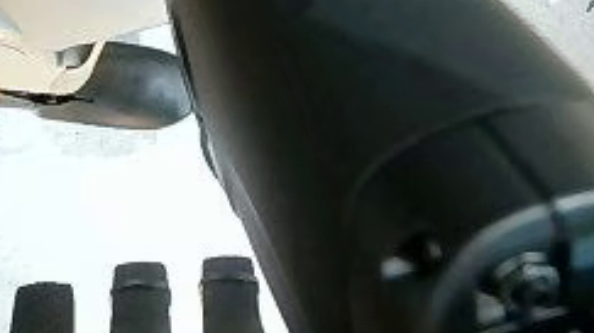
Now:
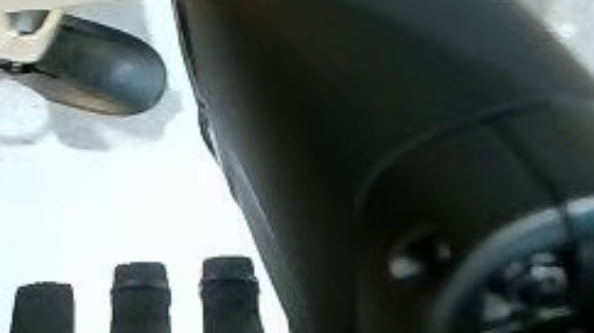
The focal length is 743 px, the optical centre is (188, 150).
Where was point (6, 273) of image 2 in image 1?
hidden
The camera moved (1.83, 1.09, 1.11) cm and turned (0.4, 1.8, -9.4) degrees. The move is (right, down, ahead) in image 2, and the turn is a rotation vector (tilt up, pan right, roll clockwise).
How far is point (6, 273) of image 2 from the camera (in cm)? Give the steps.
Same point in image 1: hidden, so can't triangulate
Depth ≈ 70.7 cm
